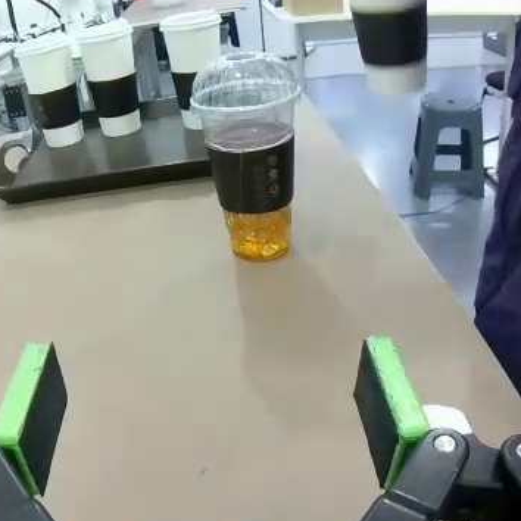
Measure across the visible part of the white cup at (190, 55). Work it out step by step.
True size ≈ 17.2 cm
Opposite edges: (190, 12), (190, 128)
Size in pixels = 128 − 12 = 116 px
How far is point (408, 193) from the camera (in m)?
2.340
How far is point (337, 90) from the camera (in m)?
3.904
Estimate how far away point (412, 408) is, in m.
0.103
